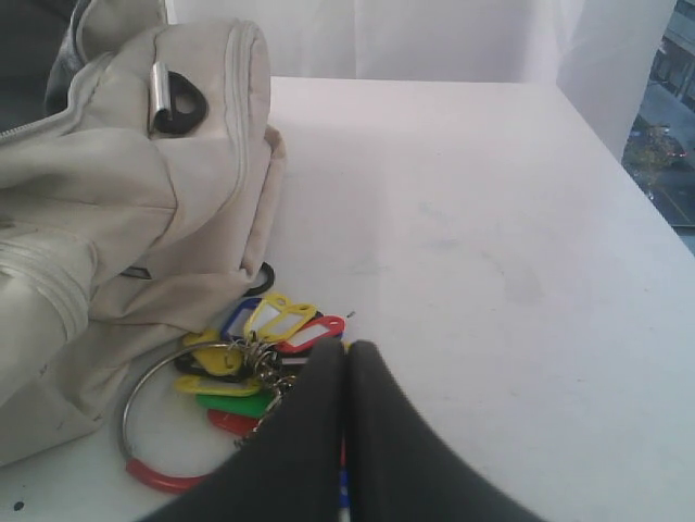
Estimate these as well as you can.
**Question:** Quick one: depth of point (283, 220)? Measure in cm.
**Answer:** 44.6 cm.

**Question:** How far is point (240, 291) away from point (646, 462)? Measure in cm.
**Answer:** 24.1 cm.

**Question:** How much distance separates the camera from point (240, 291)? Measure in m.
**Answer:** 0.333 m.

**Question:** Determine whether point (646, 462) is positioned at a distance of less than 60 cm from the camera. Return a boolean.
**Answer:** True

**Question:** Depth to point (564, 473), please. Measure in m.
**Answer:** 0.271 m.

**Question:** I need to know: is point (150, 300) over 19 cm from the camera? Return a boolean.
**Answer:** True

